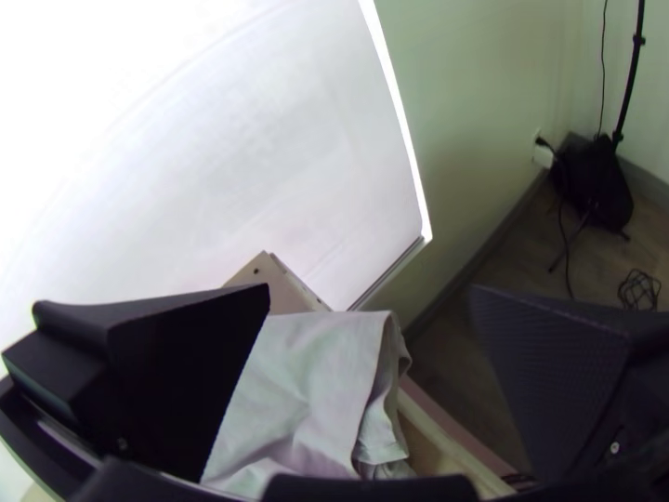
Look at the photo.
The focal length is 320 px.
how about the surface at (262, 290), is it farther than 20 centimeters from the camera no
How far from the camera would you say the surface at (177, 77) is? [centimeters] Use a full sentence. From the lens, the surface at (177, 77) is about 23.7 centimeters away.
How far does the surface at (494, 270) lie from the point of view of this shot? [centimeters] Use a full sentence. The surface at (494, 270) has a depth from the camera of 105.6 centimeters.
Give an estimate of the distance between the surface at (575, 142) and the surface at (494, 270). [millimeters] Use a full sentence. The surface at (494, 270) lies at a distance from the surface at (575, 142) of about 662 millimeters.
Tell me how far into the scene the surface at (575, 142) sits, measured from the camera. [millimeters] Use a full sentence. The distance from the camera to the surface at (575, 142) is 987 millimeters.
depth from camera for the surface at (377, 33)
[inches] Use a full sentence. The distance between the lens and the surface at (377, 33) is 13.1 inches.
